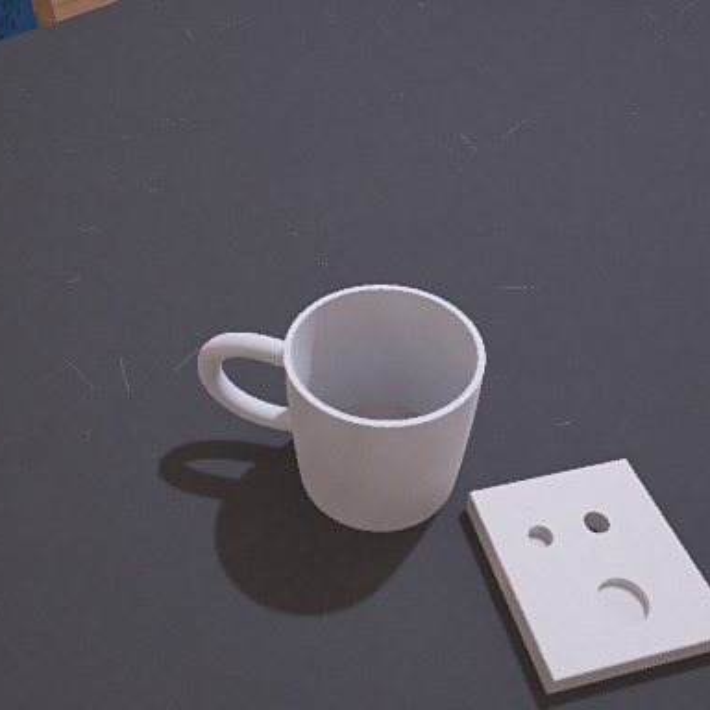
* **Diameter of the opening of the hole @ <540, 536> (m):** 0.010
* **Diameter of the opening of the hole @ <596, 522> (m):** 0.010
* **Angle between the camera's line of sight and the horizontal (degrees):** 45
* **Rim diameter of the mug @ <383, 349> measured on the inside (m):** 0.069
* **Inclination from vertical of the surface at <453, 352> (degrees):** 1
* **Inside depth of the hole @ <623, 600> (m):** 0.004
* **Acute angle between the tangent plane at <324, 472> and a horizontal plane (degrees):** 87
